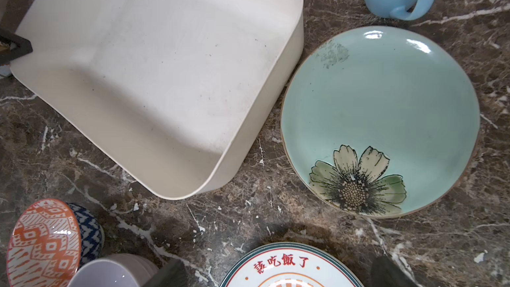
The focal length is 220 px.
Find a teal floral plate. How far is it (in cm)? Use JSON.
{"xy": [381, 117], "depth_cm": 25.0}
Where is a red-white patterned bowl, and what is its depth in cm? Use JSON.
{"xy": [43, 247], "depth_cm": 30.2}
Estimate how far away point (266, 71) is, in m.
0.294
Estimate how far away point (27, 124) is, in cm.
38.4
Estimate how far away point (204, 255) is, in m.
0.279
